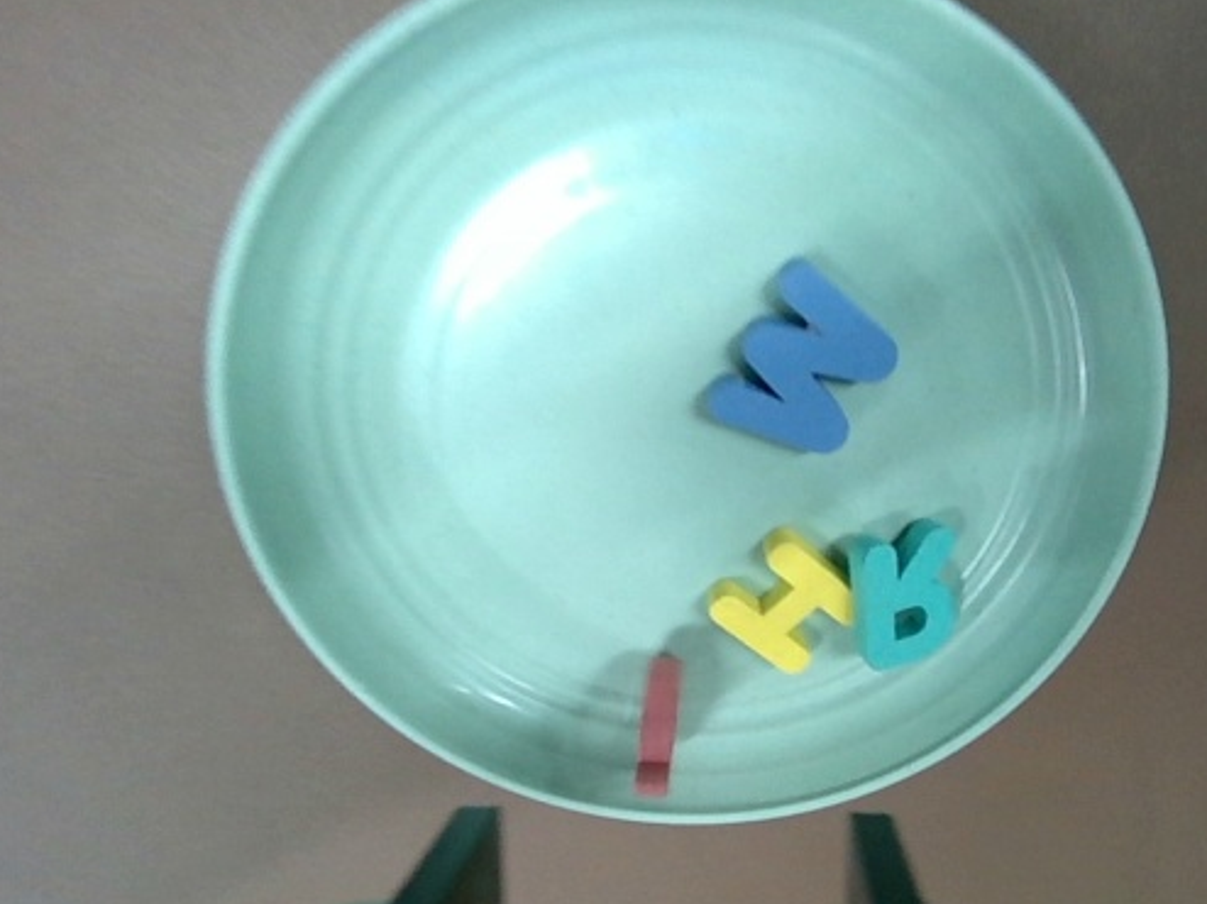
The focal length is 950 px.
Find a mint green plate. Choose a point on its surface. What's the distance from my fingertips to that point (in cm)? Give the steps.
Where the fingertips would meet: at (673, 886), depth ≈ 16.4 cm
Mint green plate: at (360, 228), depth ≈ 19.2 cm
Forward = object depth - fingertip depth = 19.2 - 16.4 = 2.8 cm
Right of the fingertips ≈ -6.6 cm
Down from the fingertips ≈ -12.3 cm
Total distance = √(forward² + right² + down²) = √(2.8² + (-6.6)² + (-12.3)²) = 14.2 cm
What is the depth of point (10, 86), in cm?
18.9
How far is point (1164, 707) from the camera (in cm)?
27.0
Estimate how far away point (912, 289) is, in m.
0.206
